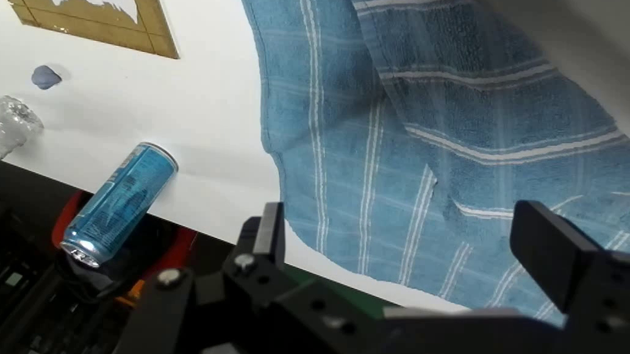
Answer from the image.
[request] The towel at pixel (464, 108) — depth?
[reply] approx. 297 millimeters
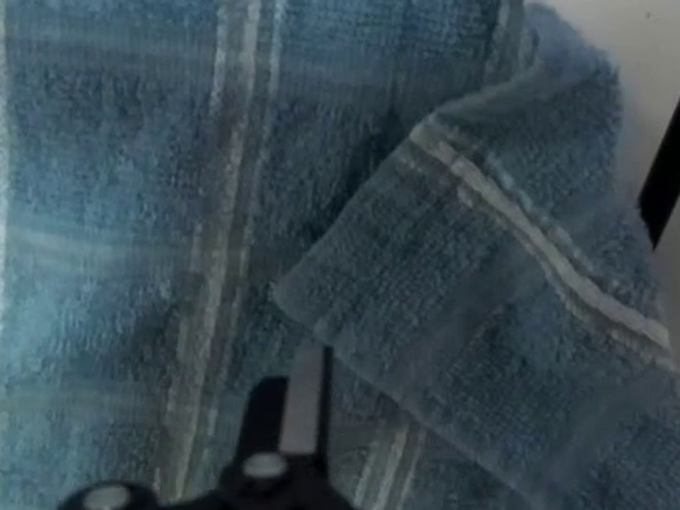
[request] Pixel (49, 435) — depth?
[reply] approx. 262 millimeters
